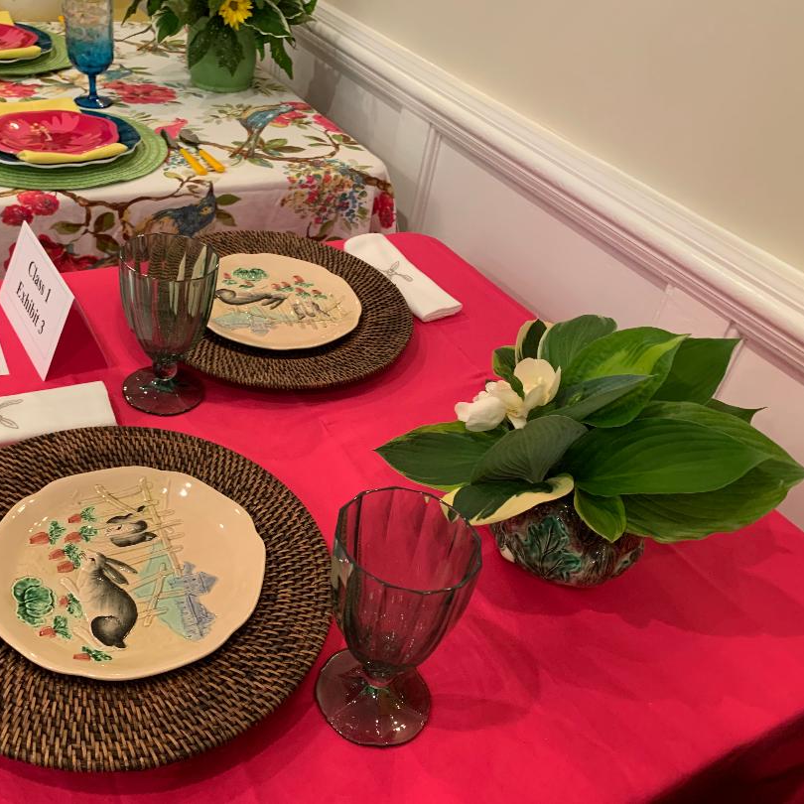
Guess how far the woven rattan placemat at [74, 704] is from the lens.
0.88 m
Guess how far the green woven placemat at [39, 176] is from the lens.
1.57 m
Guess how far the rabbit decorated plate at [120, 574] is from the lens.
0.99 m
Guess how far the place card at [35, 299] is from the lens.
1.24 m
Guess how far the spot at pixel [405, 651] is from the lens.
0.90 m
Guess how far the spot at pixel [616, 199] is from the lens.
1.46 m
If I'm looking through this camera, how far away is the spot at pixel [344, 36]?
2.08 m
